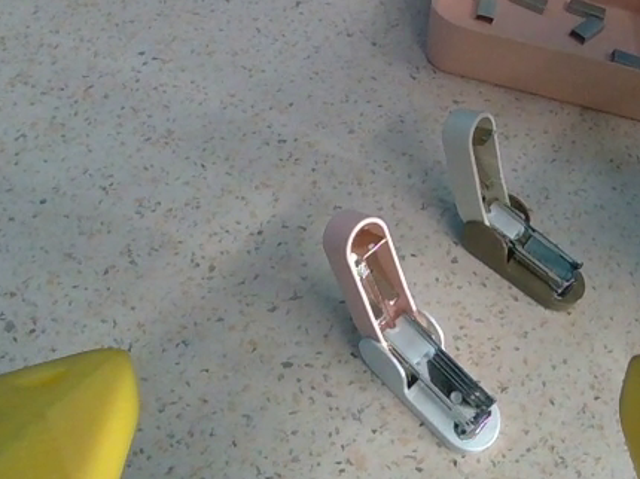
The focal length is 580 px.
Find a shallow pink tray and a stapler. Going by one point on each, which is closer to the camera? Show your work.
Shallow pink tray: pixel (526, 52), depth ~ 33.7 cm
Stapler: pixel (404, 342), depth ~ 24.1 cm
Comparison: 24.1 < 33.7
Closer to the camera: stapler
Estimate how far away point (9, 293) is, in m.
0.250
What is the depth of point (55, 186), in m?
0.284
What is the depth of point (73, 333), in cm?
24.4
